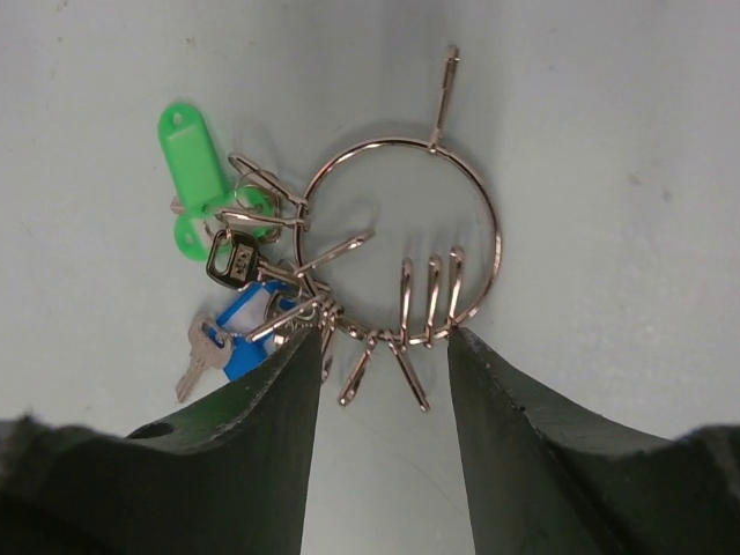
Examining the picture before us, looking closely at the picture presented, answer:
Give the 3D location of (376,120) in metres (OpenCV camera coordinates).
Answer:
(0.003, -0.060, 0.191)

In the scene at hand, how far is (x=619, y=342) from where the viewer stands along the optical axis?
0.187m

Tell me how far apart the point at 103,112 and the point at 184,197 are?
0.177 ft

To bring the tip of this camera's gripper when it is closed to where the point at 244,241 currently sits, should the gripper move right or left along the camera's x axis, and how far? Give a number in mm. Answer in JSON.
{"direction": "left", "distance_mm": 57}

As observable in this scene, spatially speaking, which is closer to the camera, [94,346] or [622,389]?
[622,389]

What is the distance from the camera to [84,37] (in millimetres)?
215

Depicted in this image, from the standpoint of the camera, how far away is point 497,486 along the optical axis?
84 mm

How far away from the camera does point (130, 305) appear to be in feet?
0.793

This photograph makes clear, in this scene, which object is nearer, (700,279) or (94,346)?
(700,279)

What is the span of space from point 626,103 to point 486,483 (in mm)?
141

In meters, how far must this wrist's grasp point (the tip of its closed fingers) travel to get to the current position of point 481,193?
0.073

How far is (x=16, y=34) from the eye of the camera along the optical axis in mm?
223

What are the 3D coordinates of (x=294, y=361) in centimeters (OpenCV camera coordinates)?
(-1.7, 1.9, 11.1)

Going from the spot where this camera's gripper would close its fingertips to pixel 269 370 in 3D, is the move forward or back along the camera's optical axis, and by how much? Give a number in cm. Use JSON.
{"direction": "back", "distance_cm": 4.4}

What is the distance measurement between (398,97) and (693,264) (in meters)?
0.124

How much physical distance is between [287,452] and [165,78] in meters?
0.177

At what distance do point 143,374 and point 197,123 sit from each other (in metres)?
0.126

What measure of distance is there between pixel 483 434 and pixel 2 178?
0.260 metres

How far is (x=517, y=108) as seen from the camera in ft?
0.582

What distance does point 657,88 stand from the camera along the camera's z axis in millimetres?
164

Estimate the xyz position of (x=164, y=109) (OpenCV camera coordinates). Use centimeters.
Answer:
(-8.7, -7.1, 21.3)

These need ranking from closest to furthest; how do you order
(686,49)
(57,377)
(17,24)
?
(686,49) < (17,24) < (57,377)

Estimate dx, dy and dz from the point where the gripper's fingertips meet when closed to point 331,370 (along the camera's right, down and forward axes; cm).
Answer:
(-2.2, 2.4, 7.3)

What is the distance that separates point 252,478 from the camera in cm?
7.2

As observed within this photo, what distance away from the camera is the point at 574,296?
0.187m

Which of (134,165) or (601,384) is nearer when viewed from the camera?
(601,384)

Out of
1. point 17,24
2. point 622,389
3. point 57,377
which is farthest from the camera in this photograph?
point 57,377
